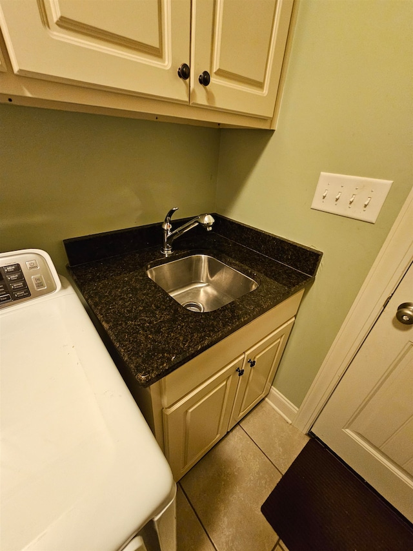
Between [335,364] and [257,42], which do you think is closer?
[257,42]

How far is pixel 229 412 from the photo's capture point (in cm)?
109

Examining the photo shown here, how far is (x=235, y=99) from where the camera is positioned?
0.73m

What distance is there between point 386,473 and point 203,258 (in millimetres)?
1291

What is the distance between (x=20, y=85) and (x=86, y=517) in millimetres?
782

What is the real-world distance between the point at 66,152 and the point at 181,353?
784mm

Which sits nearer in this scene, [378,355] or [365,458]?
[378,355]

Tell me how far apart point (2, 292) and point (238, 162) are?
1073mm

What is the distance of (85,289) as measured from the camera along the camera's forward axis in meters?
0.82

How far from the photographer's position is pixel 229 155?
45.5 inches

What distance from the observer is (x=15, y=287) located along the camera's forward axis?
2.23 feet

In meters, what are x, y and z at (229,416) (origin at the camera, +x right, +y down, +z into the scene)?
(0.11, 0.69, 1.11)

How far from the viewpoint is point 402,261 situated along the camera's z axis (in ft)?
2.45

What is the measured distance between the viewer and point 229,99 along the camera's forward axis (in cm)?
71

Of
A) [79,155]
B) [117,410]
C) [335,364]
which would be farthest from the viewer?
[335,364]

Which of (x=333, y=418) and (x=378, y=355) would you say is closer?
(x=378, y=355)

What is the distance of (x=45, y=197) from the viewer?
801 mm

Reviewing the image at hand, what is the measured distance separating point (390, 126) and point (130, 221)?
995mm

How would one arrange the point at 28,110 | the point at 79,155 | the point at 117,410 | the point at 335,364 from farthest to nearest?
the point at 335,364, the point at 79,155, the point at 28,110, the point at 117,410

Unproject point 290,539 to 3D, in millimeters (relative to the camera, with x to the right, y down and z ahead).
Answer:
(348, 1095, 945)

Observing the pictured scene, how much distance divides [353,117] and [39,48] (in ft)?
2.85

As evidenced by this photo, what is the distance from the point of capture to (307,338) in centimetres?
111

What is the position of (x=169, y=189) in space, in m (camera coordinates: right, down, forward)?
(-0.18, -0.42, 1.11)
